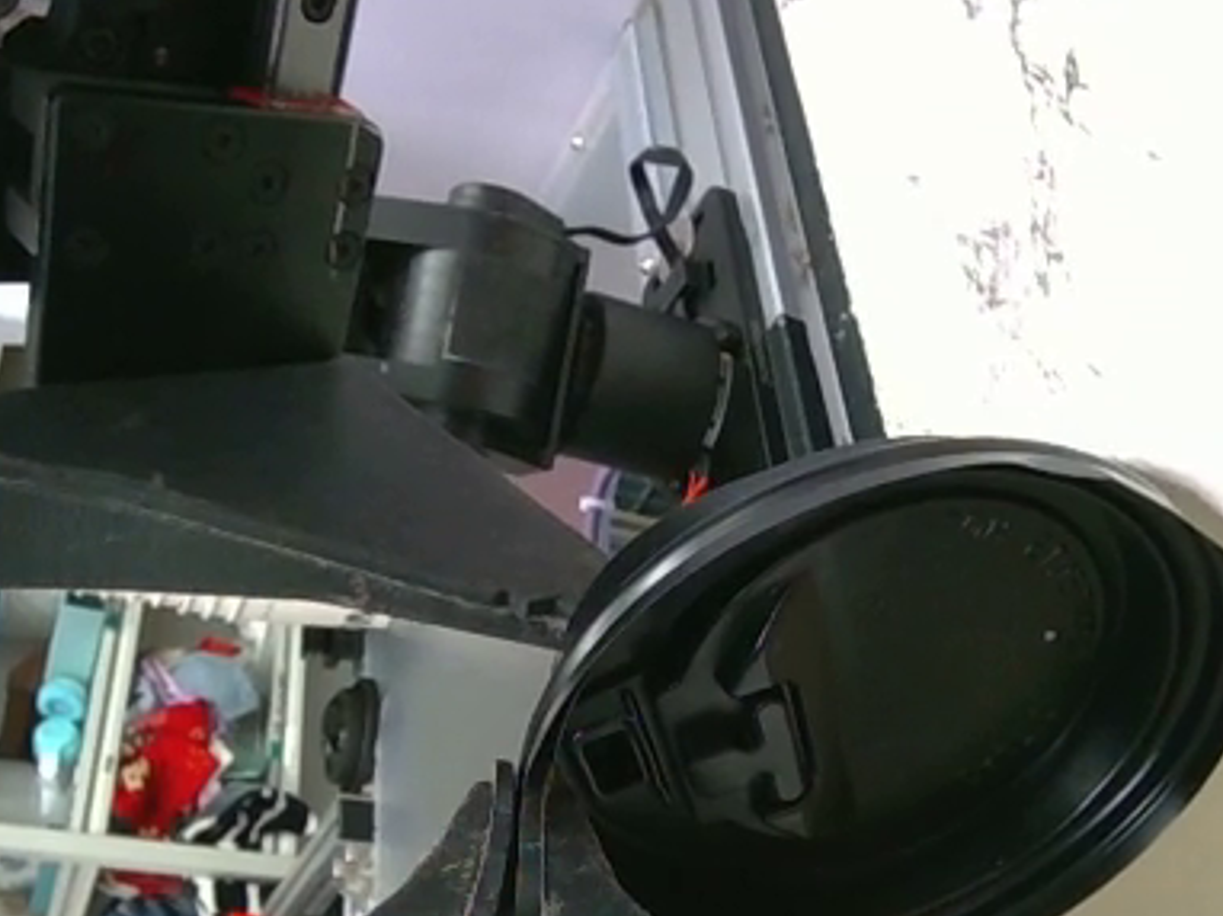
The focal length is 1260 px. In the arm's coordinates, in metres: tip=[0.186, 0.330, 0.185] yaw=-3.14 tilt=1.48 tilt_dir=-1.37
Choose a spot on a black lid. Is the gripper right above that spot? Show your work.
Black lid: pixel (891, 693)
Where the gripper would land: (985, 881)
Gap right in the image ≈ 0.013 m (measured parallel to the ground, though from here the point appears left of the landing spot)
Gap up in the image ≈ 0.019 m
Image right, in the arm's axes = (cos(yaw), sin(yaw)) = (cos(-3.14), sin(-3.14)) = (-1.000, -0.002)
Image up, in the arm's axes = (-sin(yaw), cos(yaw)) = (0.002, -1.000)
Move = gap right × image right + gap up × image up = 0.013 × (-1.000, -0.002) + 0.019 × (0.002, -1.000) = (-0.013, -0.019) m
Goal = tip + move = (0.186, 0.330) + (-0.013, -0.019) = (0.173, 0.311) m
Length of the move = √((-0.013)² + (-0.019)²) = 0.023 m
Lined up (within 0.02 m)? 0.023 ≥ 0.02, so no
